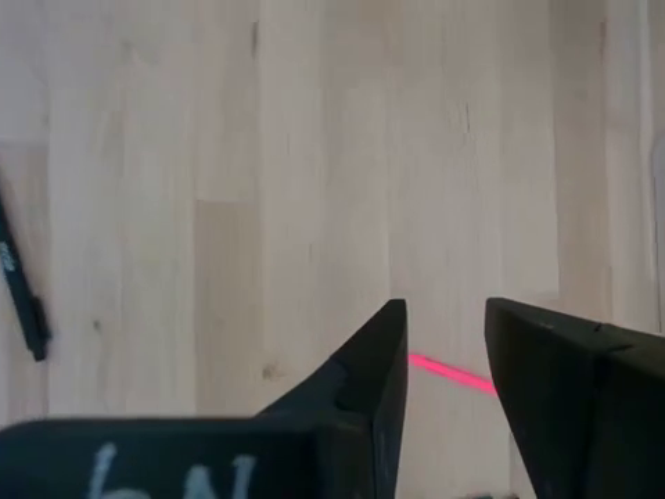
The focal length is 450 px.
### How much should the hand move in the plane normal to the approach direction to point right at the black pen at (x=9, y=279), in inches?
Left: 10.7 inches and down: 2.6 inches

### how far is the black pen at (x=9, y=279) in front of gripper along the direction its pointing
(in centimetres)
~17.6 centimetres

